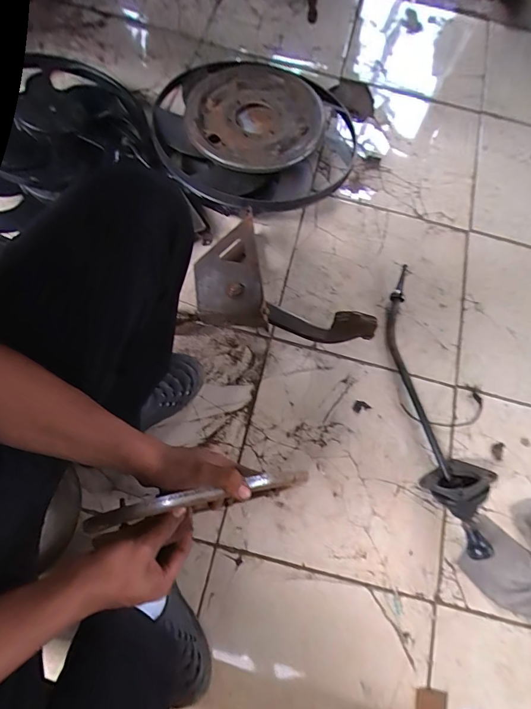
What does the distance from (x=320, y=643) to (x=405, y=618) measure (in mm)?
154

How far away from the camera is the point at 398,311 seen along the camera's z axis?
0.817m

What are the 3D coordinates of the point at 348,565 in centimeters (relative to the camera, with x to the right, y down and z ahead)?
(14.6, 37.2, 67.4)

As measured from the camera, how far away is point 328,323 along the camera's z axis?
2.586 ft

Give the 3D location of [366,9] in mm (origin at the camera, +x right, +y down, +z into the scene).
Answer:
(265, -901, 996)

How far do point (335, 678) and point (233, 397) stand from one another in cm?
49.6

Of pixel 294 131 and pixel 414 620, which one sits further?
pixel 294 131

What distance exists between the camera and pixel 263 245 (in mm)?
827

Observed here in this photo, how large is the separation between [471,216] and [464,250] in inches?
3.24

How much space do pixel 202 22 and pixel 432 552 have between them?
51.40 inches

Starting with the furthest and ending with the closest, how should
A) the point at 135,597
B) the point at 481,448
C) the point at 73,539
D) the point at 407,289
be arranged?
the point at 407,289, the point at 481,448, the point at 73,539, the point at 135,597

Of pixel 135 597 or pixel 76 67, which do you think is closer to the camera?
pixel 135 597

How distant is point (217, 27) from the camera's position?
0.954 metres

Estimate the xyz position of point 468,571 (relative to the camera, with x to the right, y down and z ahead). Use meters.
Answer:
(0.363, 0.388, 0.681)

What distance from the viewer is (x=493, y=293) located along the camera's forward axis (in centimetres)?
84.2

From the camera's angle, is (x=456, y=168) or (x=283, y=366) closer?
(x=283, y=366)

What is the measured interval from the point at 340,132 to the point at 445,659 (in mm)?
1079

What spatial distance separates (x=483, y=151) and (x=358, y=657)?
103.1cm

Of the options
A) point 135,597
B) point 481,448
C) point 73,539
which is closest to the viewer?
point 135,597

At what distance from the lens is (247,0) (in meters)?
0.969

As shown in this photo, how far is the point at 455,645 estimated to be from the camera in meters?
0.644

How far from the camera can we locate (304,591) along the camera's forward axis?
661mm

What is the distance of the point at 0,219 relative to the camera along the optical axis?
2.218 feet
